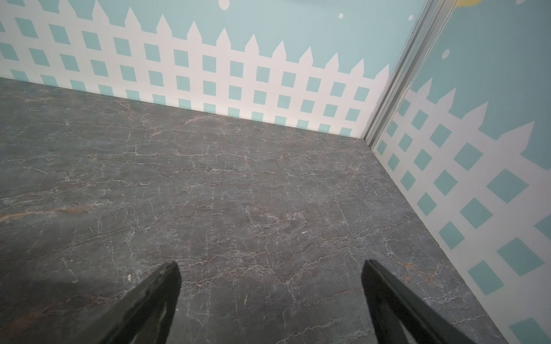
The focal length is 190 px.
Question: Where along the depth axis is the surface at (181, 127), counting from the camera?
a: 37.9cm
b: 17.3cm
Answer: a

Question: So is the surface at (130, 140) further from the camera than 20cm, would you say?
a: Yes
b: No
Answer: a

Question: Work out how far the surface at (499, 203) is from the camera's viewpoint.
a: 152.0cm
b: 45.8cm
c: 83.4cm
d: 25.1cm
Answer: d

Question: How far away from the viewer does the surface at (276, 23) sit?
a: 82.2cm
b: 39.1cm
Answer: b

